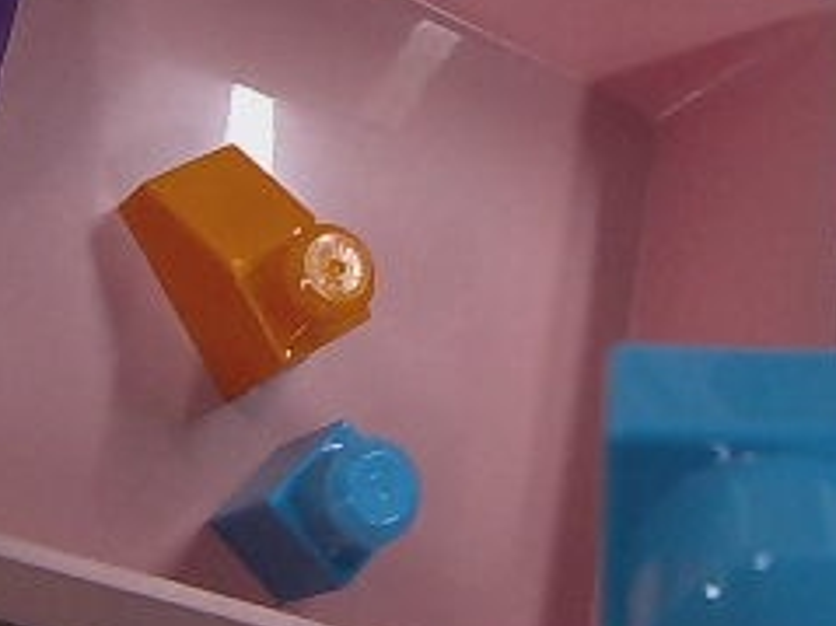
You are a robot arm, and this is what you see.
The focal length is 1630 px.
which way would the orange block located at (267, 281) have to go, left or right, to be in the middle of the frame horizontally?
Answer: right
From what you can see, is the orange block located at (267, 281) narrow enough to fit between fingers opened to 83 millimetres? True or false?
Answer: True
